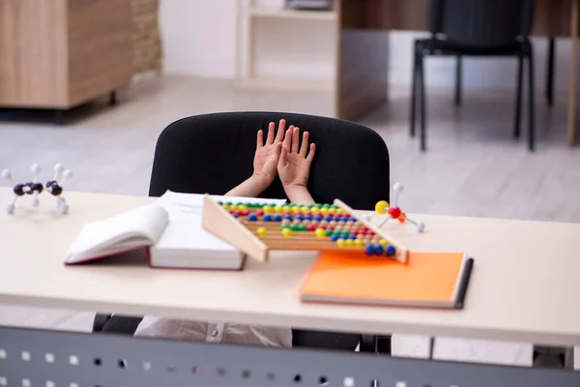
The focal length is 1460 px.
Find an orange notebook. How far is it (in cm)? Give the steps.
Pixel: (389, 281)
Edge pixels: (304, 281), (468, 279)
Size in pixels = √((468 − 304)² + (281 − 279)²) = 164 px
Physical size ≈ 28.8 cm
Distance = focal length × physical size ÷ size in pixels = 1460 × 28.8 ÷ 164 = 256.4 cm
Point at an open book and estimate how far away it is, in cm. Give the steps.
Pixel: (161, 236)
Edge pixels: (74, 240), (283, 201)
Size in pixels = √((283 − 74)² + (240 − 201)²) = 213 px
Physical size ≈ 38.3 cm
Distance = focal length × physical size ÷ size in pixels = 1460 × 38.3 ÷ 213 = 262.5 cm
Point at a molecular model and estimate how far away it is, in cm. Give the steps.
Pixel: (393, 210)
Edge pixels: (377, 202), (424, 225)
Size in pixels = √((424 − 377)² + (225 − 202)²) = 52 px
Physical size ≈ 10.5 cm
Distance = focal length × physical size ÷ size in pixels = 1460 × 10.5 ÷ 52 = 294.8 cm
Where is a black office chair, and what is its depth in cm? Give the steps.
Pixel: (232, 164)
Edge pixels: (154, 162), (386, 199)
Size in pixels = √((386 − 154)² + (199 − 162)²) = 235 px
Physical size ≈ 52.5 cm
Distance = focal length × physical size ÷ size in pixels = 1460 × 52.5 ÷ 235 = 326.2 cm
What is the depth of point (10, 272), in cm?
259.5
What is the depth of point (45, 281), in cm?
255.7
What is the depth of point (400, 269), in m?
2.630
